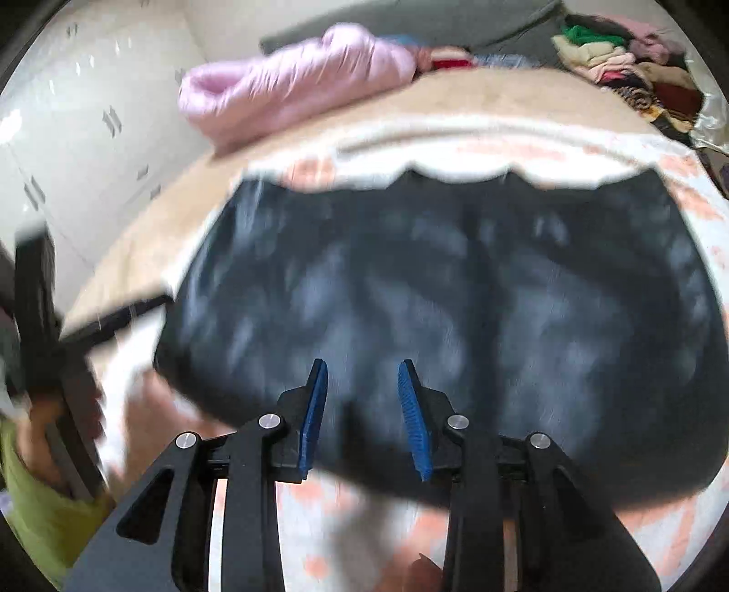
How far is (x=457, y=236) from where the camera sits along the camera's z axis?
18.3 centimetres

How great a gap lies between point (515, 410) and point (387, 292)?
4.09 inches

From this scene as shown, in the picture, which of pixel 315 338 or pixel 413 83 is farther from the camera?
pixel 413 83

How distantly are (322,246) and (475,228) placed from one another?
0.386 feet

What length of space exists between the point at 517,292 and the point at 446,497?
0.398 ft

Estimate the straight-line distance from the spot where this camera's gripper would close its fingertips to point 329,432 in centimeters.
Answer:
4.7

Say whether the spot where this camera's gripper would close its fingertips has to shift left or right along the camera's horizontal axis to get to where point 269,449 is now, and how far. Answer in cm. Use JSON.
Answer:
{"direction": "left", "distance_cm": 2.6}

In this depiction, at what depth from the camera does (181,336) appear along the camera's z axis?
200 mm

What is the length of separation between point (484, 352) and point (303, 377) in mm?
104

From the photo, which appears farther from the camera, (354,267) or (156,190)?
(156,190)

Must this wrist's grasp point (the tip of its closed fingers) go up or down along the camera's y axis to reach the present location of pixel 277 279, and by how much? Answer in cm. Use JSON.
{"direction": "up", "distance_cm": 5.2}

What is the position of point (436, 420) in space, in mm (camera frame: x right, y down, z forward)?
(22, 36, 76)

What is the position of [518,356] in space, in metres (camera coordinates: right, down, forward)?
(0.081, 0.030, 0.128)

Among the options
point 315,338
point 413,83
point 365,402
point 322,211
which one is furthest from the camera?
point 413,83

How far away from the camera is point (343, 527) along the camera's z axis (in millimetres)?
114

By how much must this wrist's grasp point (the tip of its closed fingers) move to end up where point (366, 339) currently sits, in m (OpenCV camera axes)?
(0.000, -0.013, 0.034)

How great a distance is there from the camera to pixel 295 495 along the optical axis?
13.2 cm

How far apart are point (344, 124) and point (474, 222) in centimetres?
61.3

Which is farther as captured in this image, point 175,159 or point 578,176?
point 175,159

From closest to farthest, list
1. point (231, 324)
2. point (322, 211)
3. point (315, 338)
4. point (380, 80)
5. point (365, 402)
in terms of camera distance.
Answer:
point (365, 402) < point (315, 338) < point (231, 324) < point (322, 211) < point (380, 80)

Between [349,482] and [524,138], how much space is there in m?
0.501

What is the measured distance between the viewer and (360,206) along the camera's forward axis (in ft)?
0.772

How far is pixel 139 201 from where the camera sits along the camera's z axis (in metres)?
1.528

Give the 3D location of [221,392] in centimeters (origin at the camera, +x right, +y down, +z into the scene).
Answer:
(-10.1, 6.7, 17.2)

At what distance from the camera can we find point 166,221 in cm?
61.5

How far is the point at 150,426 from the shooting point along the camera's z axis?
19.1 cm

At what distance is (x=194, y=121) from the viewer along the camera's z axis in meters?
0.742
